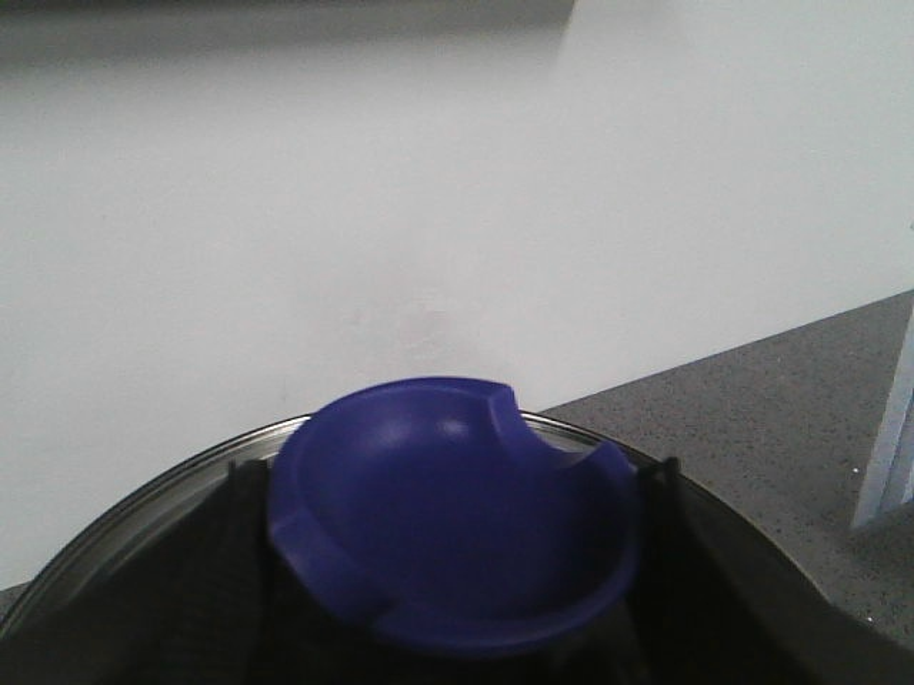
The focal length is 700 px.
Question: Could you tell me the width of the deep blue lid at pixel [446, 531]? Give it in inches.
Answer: 2.1 inches.

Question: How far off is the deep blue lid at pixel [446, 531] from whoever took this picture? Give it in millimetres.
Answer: 113 millimetres.

